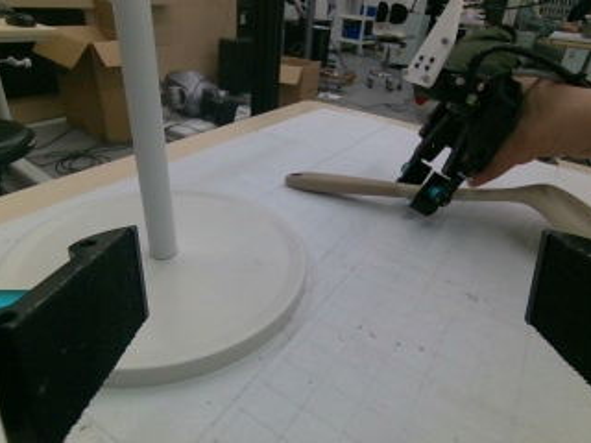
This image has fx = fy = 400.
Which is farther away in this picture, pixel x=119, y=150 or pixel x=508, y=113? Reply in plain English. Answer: That's pixel x=119, y=150.
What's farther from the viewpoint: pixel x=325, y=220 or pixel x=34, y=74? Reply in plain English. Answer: Pixel x=34, y=74, by depth.
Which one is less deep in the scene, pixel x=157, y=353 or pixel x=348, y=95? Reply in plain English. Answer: The closer one is pixel x=157, y=353.
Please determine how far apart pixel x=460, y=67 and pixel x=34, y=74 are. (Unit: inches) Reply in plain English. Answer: approx 104.4 in
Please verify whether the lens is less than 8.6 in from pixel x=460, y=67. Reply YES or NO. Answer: NO
